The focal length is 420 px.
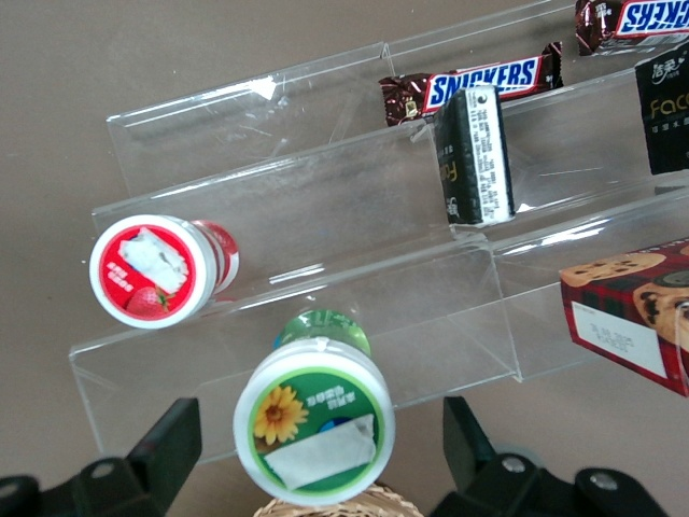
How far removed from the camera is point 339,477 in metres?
0.139

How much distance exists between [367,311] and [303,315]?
0.036 metres

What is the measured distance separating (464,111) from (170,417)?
0.648 ft

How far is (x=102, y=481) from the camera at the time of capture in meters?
0.092

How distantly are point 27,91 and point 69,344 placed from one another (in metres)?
0.219

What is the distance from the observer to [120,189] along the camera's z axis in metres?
0.355

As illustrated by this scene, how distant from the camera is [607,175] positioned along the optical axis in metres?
0.349

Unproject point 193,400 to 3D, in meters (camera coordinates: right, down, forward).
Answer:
(-0.051, 0.046, 0.135)

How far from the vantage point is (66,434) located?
0.367 m

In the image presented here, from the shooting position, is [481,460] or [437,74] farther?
[437,74]

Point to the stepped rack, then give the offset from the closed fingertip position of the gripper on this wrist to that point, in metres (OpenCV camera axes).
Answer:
[324, 204], offset (-0.012, -0.101, 0.206)

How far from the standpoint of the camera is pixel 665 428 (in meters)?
0.388

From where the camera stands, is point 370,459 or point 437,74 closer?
point 370,459

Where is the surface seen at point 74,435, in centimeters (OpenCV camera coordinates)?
(-24.6, 15.8, 36.7)

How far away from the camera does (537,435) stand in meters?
0.383

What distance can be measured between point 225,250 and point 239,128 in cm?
15.4

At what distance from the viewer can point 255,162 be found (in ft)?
1.174

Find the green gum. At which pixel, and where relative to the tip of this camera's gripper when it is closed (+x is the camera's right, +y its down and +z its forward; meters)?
(314,421), offset (-0.002, 0.000, -0.018)

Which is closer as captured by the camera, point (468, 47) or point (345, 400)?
point (345, 400)
